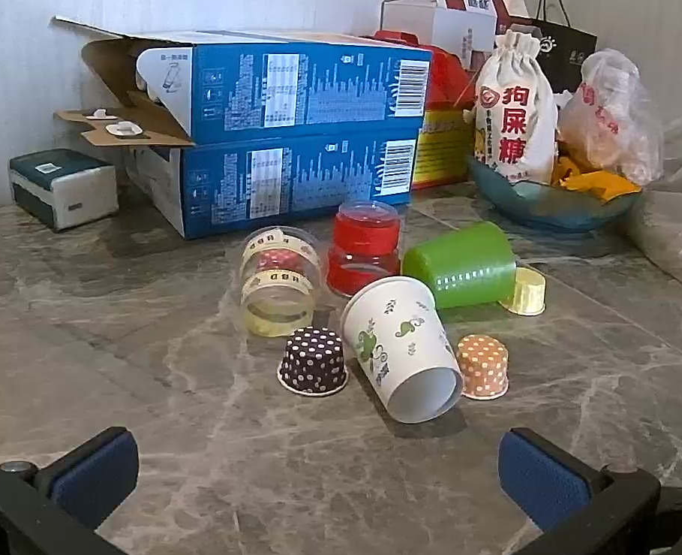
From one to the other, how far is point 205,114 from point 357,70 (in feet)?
0.607

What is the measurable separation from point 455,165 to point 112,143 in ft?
1.647

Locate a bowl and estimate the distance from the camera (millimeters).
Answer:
[550,208], 631 millimeters

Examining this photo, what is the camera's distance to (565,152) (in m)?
0.709

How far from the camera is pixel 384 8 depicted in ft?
2.925

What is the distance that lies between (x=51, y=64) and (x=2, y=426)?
51.2 centimetres

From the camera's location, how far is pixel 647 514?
77mm

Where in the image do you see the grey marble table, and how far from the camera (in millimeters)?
[91, 343], 400 millimeters

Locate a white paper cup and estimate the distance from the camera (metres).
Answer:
(401, 347), 0.343 metres

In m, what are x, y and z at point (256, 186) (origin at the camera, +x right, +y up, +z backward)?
(-0.090, 0.097, -0.591)

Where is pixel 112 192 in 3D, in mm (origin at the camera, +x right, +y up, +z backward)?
(-265, 101, -611)

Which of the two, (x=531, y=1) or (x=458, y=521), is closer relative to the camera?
(x=458, y=521)

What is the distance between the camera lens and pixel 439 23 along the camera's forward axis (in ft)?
2.697

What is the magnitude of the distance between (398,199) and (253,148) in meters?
0.225

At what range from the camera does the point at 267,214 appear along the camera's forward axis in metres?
0.616

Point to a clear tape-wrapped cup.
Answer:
(277, 283)

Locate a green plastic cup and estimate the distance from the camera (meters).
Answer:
[460,264], 0.460 meters

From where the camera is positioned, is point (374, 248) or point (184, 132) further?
point (184, 132)

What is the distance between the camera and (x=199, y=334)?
42.6 centimetres

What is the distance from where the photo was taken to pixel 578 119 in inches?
26.00

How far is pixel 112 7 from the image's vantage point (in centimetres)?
63.7

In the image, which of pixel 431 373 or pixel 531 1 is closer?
pixel 431 373
